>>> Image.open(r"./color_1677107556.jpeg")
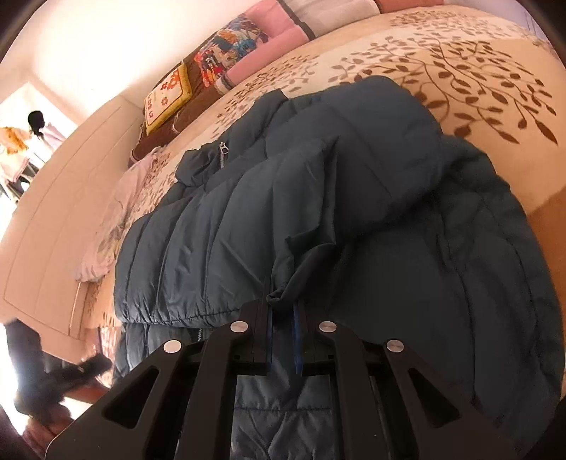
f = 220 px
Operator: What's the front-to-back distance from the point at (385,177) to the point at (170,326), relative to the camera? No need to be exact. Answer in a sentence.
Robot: The distance from the camera to the point at (170,326) minus the distance to the point at (385,177) comes out to 6cm.
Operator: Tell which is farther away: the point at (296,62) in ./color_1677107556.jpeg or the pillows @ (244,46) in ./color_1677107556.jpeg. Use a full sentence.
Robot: Between the pillows @ (244,46) in ./color_1677107556.jpeg and the point at (296,62) in ./color_1677107556.jpeg, the one that lies farther from the camera is the pillows @ (244,46) in ./color_1677107556.jpeg.
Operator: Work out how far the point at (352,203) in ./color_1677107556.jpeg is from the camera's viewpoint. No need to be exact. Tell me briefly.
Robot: The camera depth at the point at (352,203) in ./color_1677107556.jpeg is 13cm.
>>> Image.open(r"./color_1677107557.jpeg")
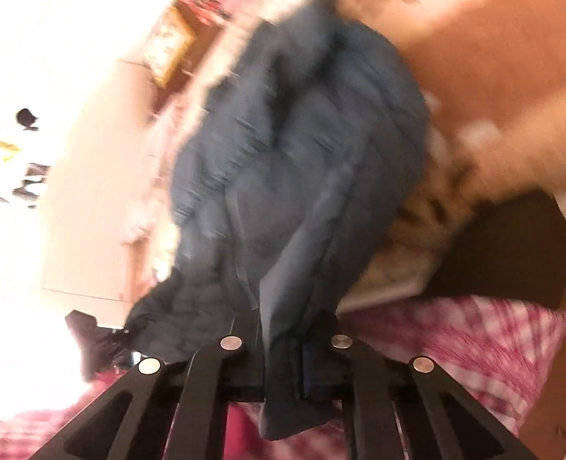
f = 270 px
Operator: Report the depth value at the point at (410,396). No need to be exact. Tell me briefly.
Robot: The camera is separated from the point at (410,396) by 6cm.
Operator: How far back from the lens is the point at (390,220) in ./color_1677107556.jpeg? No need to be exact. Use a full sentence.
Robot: From the lens, the point at (390,220) in ./color_1677107556.jpeg is about 13cm away.
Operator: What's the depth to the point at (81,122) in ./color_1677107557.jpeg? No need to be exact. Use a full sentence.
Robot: From the lens, the point at (81,122) in ./color_1677107557.jpeg is about 113cm away.
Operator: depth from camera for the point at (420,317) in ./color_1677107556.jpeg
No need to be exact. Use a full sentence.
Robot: Measured from the camera, the point at (420,317) in ./color_1677107556.jpeg is 9cm away.
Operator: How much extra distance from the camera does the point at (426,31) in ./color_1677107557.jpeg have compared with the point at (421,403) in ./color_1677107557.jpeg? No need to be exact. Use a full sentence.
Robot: From the camera, the point at (426,31) in ./color_1677107557.jpeg is more distant than the point at (421,403) in ./color_1677107557.jpeg by 12cm.
